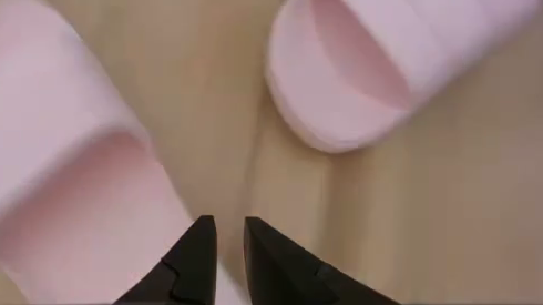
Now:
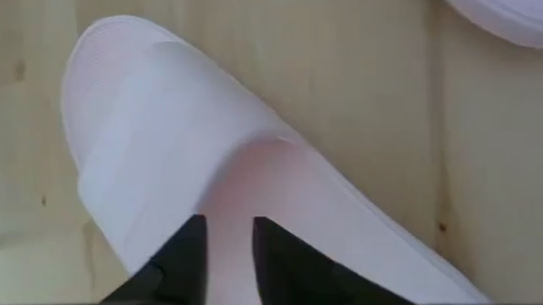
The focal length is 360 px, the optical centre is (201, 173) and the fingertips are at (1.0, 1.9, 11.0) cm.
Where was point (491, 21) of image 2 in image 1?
[297, 126]
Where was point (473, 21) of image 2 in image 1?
[287, 121]
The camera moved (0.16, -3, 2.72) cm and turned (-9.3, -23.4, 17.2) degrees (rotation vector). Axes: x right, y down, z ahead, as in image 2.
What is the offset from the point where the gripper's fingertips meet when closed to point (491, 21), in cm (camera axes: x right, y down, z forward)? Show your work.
Same point in image 1: (297, 126)
Lens distortion: small, but the point shifts too little to triangulate reliably
Depth by eye ≈ 13.5 cm
Right of the camera ≈ 11.1 cm
Down from the camera ≈ -5.8 cm
From the fingertips = (right, down, depth) - fingertips = (11.1, -5.8, 13.5) - (1.0, 1.9, 11.0) = (10.1, -7.7, 2.5) cm
Between the fingers? no
